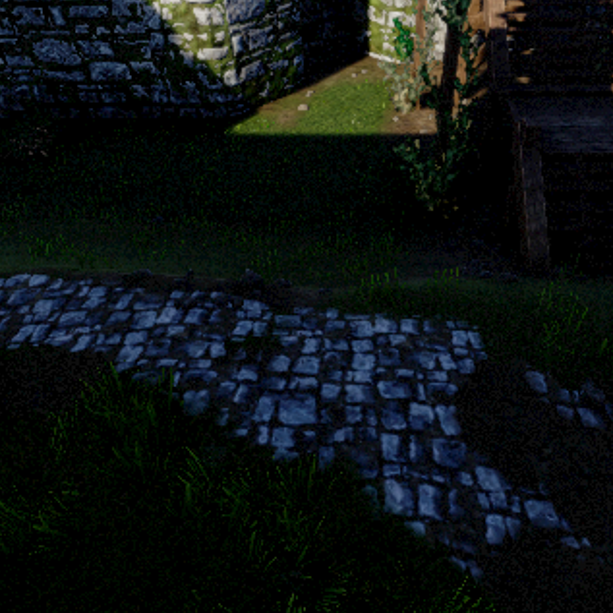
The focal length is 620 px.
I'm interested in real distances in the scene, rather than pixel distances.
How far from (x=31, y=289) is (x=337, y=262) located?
222 inches

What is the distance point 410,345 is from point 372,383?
95cm

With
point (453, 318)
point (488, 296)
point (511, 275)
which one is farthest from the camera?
point (511, 275)

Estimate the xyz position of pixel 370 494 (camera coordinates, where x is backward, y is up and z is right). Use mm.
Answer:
(-5851, -1835, 633)

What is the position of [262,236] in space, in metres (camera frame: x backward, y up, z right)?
(-14.10, 1.49, -0.92)

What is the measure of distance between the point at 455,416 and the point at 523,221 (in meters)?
6.05

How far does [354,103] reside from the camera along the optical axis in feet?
64.8

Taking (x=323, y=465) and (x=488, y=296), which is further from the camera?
(x=488, y=296)

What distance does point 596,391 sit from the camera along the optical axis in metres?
7.12

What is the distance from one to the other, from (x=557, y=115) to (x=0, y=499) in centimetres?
1254

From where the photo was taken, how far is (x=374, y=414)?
665cm

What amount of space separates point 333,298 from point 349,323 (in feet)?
3.01

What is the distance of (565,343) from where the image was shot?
7893 mm

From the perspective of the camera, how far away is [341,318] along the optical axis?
8.34m

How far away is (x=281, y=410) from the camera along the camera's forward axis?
664cm

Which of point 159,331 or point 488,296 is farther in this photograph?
point 488,296

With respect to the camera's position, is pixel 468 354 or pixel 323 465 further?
pixel 468 354

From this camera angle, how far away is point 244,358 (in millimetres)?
7402

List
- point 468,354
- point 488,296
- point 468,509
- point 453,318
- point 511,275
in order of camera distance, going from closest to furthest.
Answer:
point 468,509
point 468,354
point 453,318
point 488,296
point 511,275

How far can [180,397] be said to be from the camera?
681 centimetres

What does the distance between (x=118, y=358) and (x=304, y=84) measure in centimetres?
1574

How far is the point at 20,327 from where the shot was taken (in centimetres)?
836

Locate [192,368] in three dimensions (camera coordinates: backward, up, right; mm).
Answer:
(-7238, -739, -1278)
